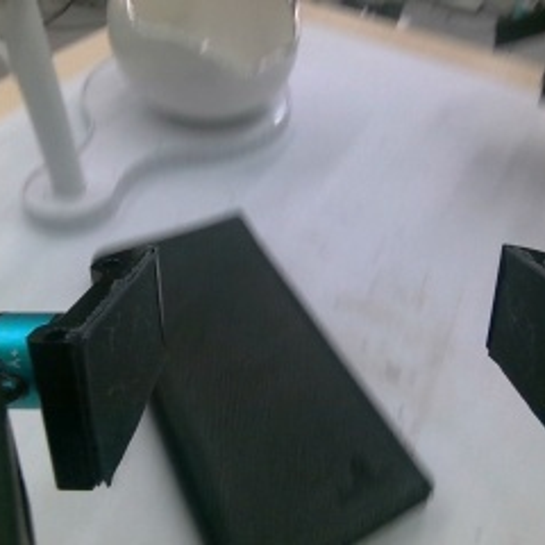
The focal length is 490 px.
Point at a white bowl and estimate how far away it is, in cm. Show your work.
Location: (205, 51)
Edge pixels: (116, 61), (294, 61)
Size in the image = 294 - 116 = 178 px
Physical size ≈ 12.2 cm
Distance = focal length * physical size / size in the image = 490 * 12.2 / 178 = 33.6 cm
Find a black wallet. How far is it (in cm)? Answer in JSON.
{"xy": [298, 471], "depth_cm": 20.4}
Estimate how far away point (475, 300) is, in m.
0.301
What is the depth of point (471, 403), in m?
0.254
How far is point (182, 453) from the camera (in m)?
0.205
